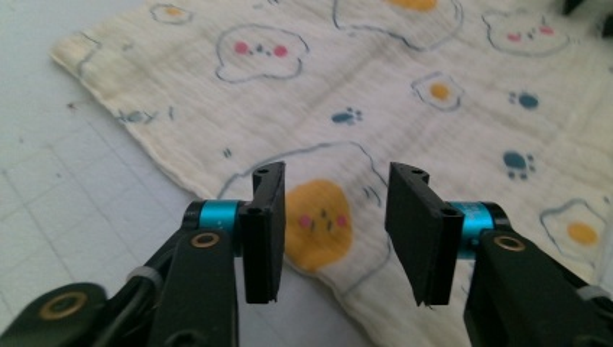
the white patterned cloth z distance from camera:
17.5 cm.
